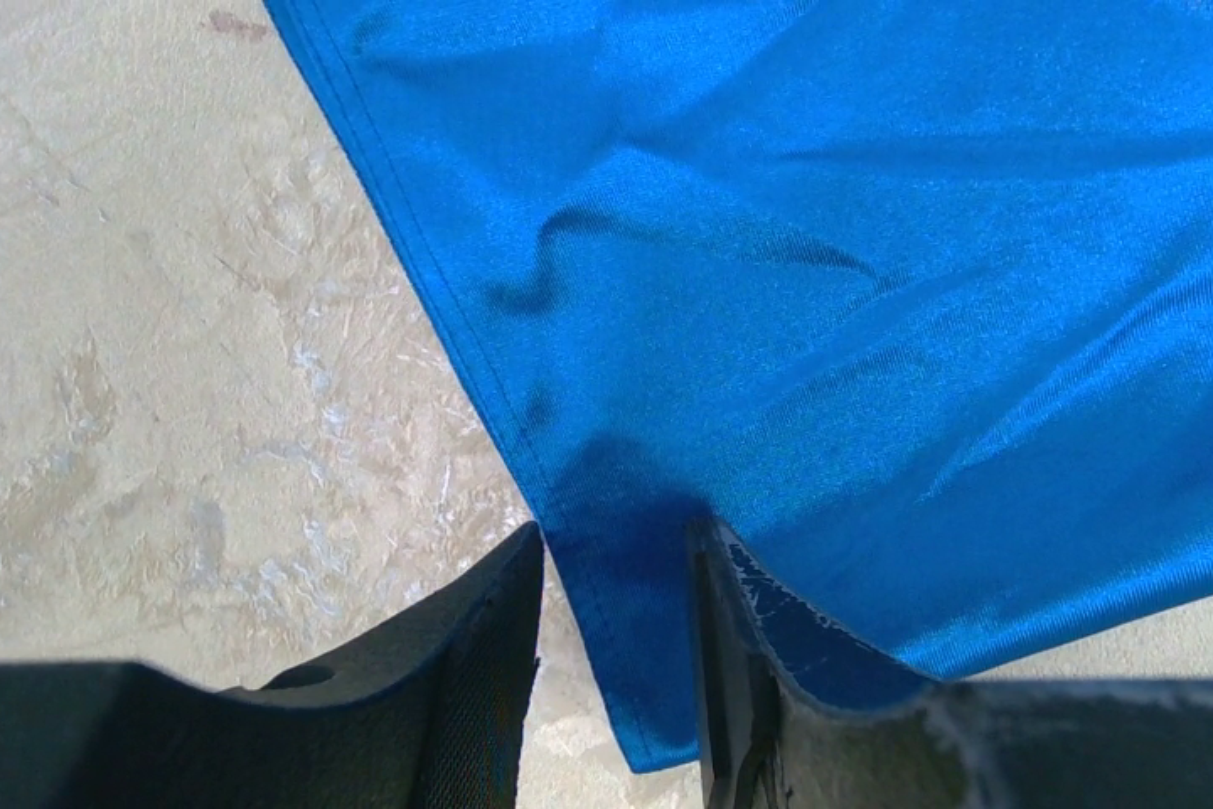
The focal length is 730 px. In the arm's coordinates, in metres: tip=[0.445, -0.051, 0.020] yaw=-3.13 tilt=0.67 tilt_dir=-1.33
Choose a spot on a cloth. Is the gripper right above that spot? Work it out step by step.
Cloth: at (887, 270)
Where the gripper would land: (629, 526)
Error right in the image ≈ 0.049 m
Error up in the image ≈ 0.053 m
Image right, in the arm's axes = (cos(yaw), sin(yaw)) = (cos(-3.13), sin(-3.13)) = (-1.000, -0.012)
Image up, in the arm's axes = (-sin(yaw), cos(yaw)) = (0.012, -1.000)
Move = error right · image right + error up · image up = 0.049 · (-1.000, -0.012) + 0.053 · (0.012, -1.000) = (-0.048, -0.054) m
Goal = tip + move = (0.445, -0.051) + (-0.048, -0.054) = (0.397, -0.105) m
Distance to move = √((-0.048)² + (-0.054)²) = 0.072 m
Lined up (within 0.02 m)? 0.072 ≥ 0.02, so no
